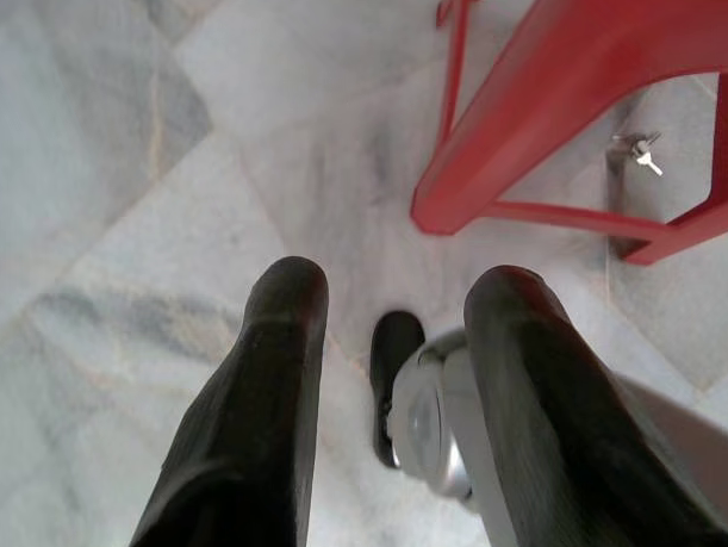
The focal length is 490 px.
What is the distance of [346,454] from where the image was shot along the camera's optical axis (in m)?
0.611

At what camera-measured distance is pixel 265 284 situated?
0.094m

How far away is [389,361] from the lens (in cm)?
57.3

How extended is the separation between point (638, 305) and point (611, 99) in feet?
1.437

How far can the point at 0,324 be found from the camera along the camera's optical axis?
0.618 meters

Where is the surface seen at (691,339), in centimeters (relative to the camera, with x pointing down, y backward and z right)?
(8.9, -64.7, 44.5)

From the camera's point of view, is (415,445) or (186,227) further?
(186,227)

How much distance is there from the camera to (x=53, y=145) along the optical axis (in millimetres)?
643

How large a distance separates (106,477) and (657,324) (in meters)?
0.750

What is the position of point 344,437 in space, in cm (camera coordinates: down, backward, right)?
(21.1, -61.3, -2.5)

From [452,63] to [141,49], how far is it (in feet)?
1.412

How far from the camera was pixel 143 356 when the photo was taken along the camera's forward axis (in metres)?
0.618

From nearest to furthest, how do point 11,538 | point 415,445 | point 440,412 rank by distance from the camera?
point 440,412
point 415,445
point 11,538

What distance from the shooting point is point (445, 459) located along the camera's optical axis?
0.831 ft

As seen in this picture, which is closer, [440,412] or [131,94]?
[440,412]

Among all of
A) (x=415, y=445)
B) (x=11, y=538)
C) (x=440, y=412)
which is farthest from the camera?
(x=11, y=538)

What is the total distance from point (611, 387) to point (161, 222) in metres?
0.652

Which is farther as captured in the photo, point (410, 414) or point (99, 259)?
point (99, 259)

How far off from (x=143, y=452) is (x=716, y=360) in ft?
2.522

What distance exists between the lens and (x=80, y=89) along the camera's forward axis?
65.1 cm

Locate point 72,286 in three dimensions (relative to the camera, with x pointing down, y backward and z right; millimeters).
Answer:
(17, -625, -384)

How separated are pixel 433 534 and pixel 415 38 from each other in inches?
26.19

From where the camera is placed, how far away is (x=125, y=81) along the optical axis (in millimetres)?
654
